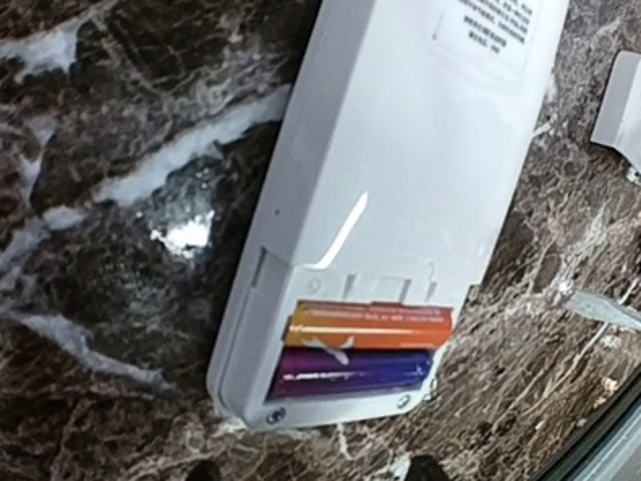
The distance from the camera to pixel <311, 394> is 4.1in.
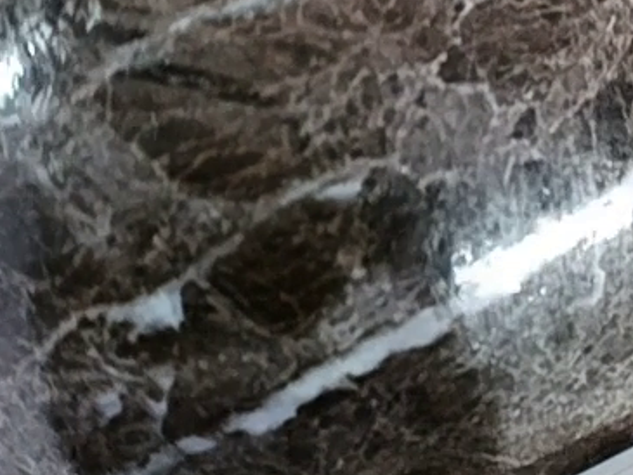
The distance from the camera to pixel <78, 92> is 2.9in.
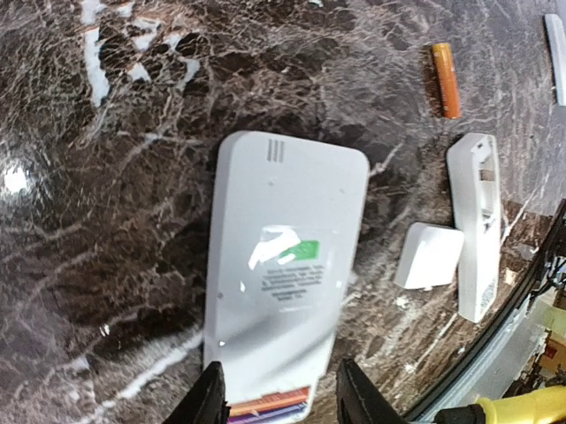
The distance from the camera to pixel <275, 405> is 4.7in.
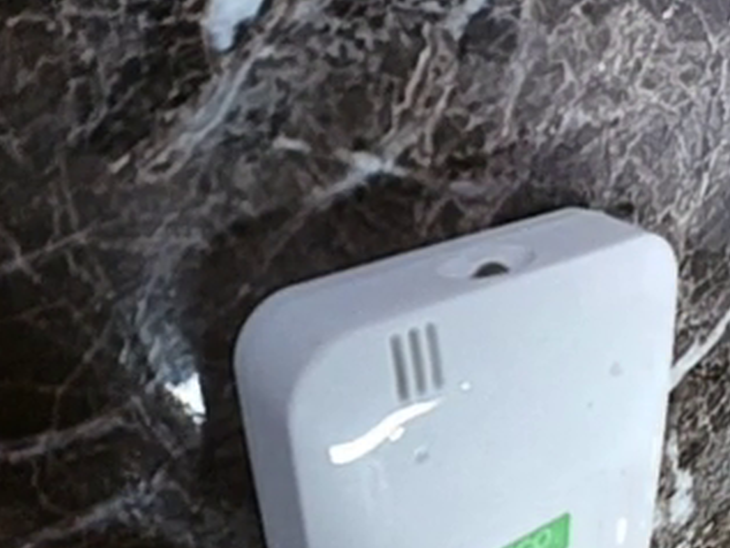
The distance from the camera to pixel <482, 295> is 3.0in.
